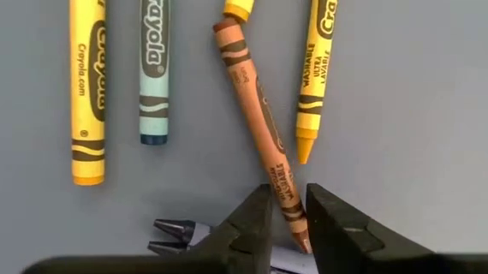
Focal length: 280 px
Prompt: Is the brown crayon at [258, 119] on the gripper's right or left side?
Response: Left.

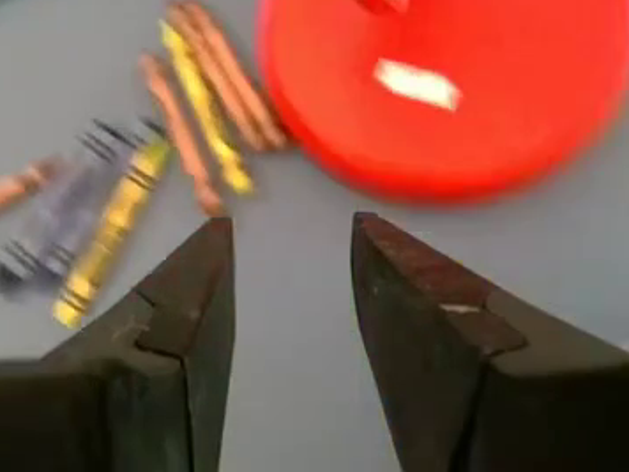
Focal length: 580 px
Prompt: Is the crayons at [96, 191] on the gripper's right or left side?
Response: Left.

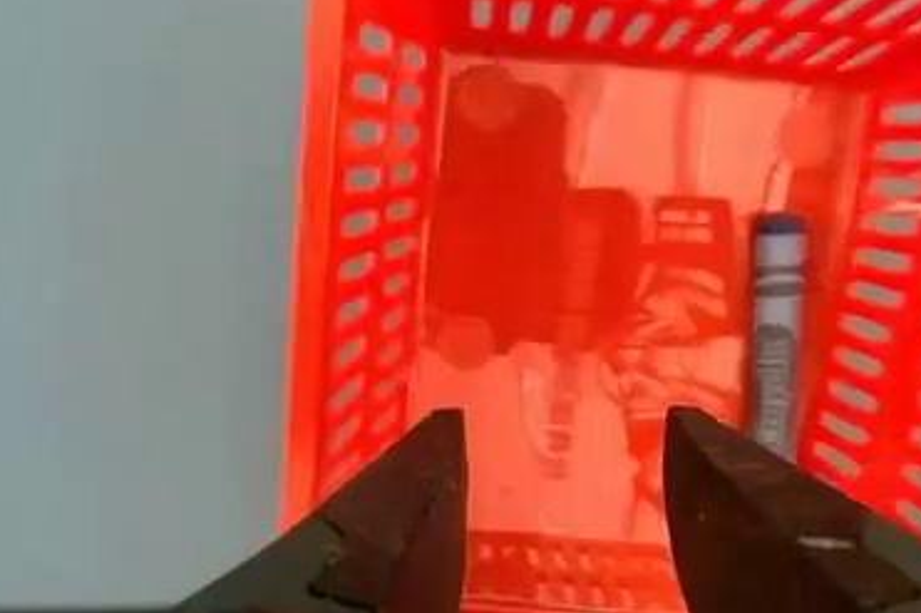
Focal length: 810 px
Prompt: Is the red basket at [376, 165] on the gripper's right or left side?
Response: Left.

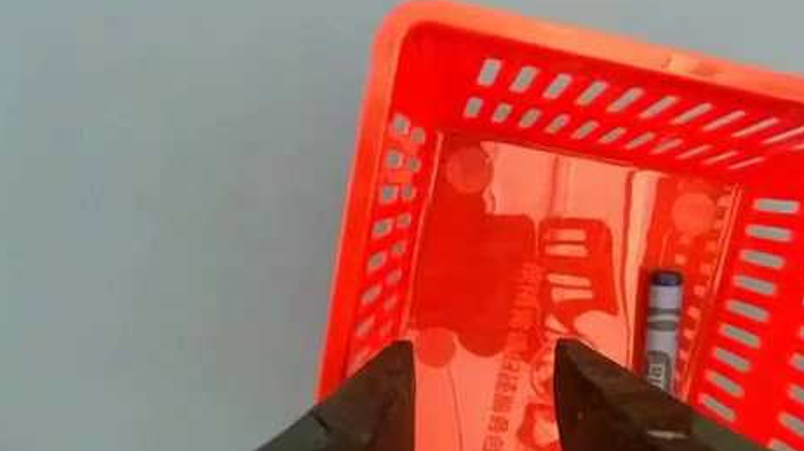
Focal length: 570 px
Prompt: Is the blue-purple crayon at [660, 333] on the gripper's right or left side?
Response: Right.

